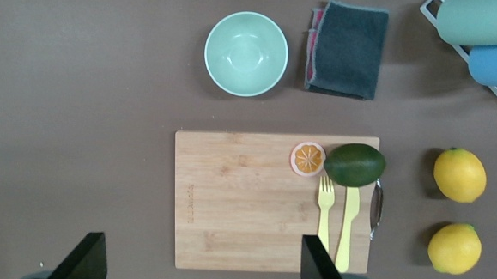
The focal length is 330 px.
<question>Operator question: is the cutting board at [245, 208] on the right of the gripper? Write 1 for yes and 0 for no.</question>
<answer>1</answer>
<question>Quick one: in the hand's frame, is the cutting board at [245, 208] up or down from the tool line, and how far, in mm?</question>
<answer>Go 129 millimetres down.</answer>
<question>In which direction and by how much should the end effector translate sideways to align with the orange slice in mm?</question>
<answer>Looks like 142 millimetres to the right.</answer>
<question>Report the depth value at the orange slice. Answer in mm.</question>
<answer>Its depth is about 537 millimetres.</answer>
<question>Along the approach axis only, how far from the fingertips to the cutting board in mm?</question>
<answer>About 377 millimetres along the axis.</answer>
